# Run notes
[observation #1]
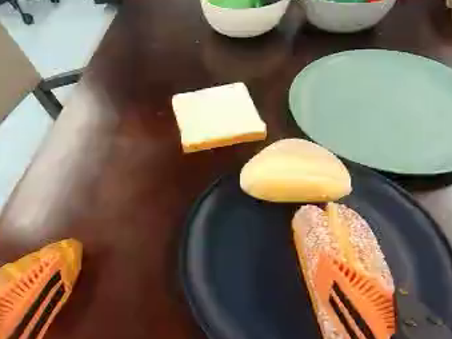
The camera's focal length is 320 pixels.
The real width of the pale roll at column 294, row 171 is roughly 6.7 centimeters.
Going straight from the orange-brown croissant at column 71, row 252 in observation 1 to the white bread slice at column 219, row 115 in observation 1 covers 26.1 centimeters.
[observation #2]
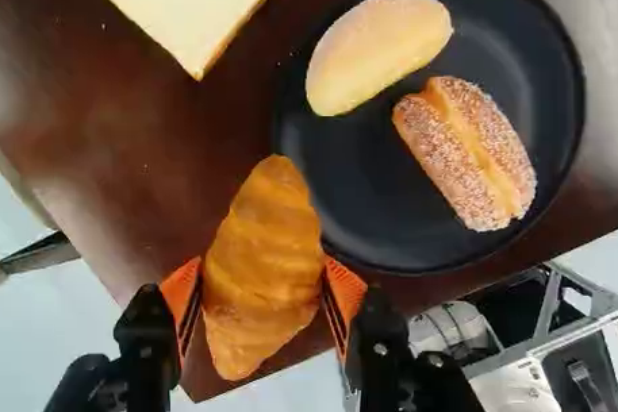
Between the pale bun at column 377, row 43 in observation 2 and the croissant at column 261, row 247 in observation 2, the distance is 16.8 centimeters.
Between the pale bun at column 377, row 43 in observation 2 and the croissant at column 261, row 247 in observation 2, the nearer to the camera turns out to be the croissant.
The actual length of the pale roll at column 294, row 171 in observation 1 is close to 10.7 centimeters.
